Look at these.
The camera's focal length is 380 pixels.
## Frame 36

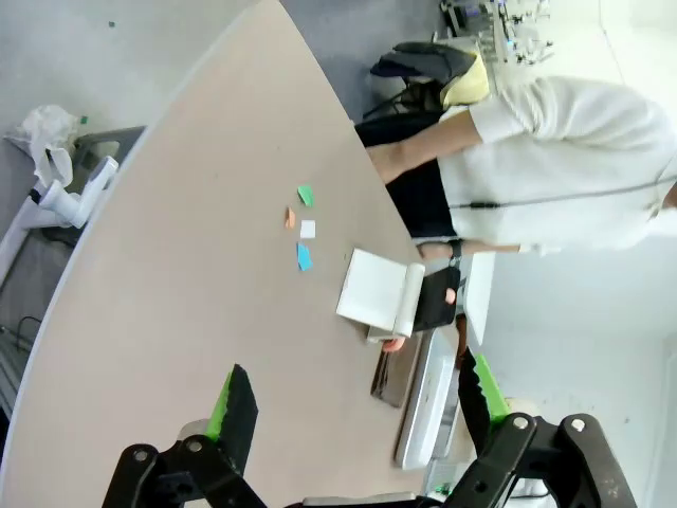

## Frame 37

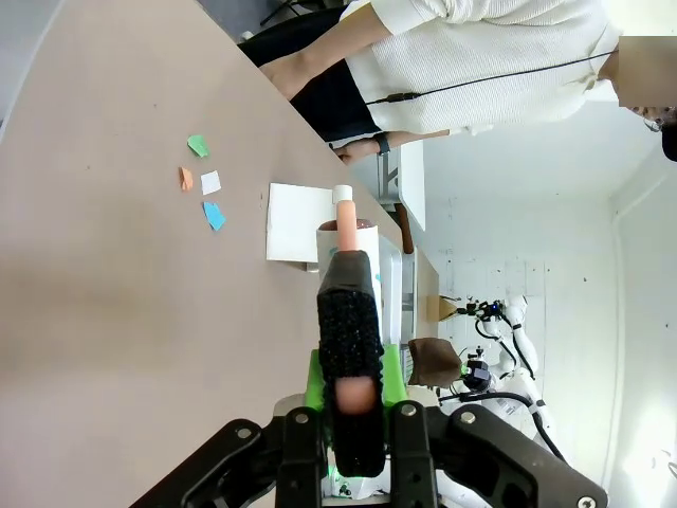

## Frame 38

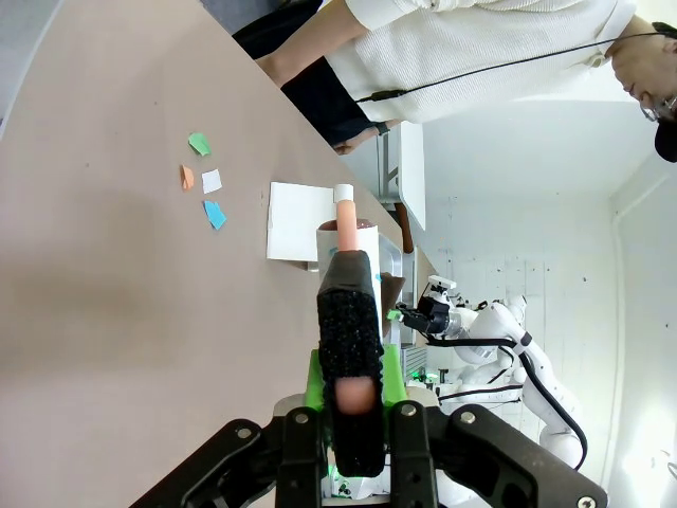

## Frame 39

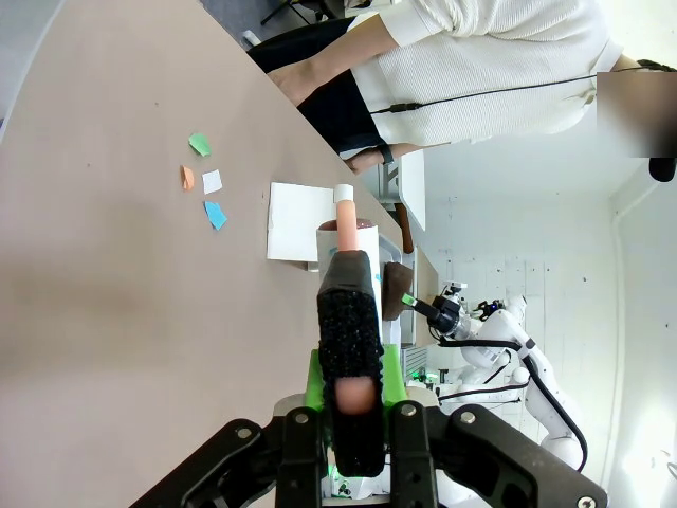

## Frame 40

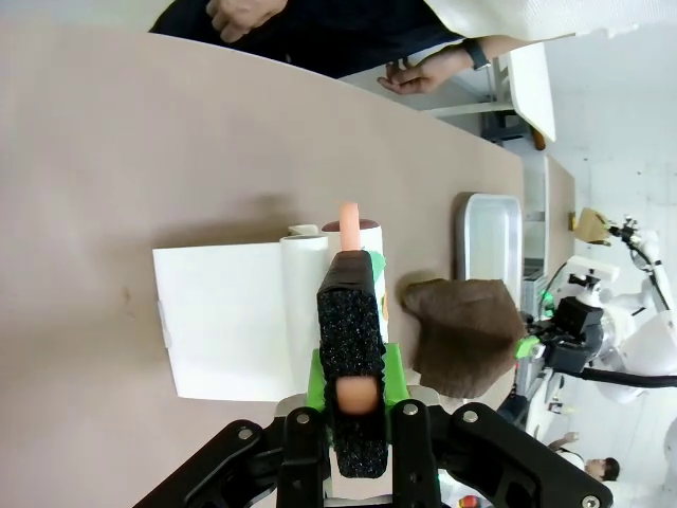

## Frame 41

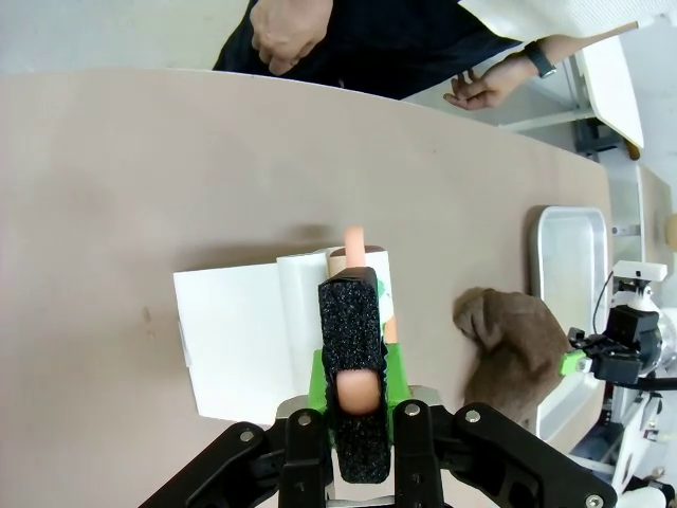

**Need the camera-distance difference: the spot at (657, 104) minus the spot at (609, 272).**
1.922 m.

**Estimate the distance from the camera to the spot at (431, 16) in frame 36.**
The spot at (431, 16) in frame 36 sits about 3.616 m away.

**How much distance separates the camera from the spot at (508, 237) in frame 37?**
4.128 m.

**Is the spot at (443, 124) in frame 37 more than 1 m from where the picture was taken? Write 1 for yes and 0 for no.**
0

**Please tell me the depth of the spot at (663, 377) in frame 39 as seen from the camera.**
2.407 m or so.

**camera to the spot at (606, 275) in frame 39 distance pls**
3.532 m from the camera.

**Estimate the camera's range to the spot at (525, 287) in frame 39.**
About 3.957 m from the camera.

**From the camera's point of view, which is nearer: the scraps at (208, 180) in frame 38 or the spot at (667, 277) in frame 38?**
The scraps at (208, 180) in frame 38 is nearer.

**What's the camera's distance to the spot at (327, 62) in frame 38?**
Close to 0.680 m.

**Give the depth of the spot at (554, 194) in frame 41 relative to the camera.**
Around 0.529 m.

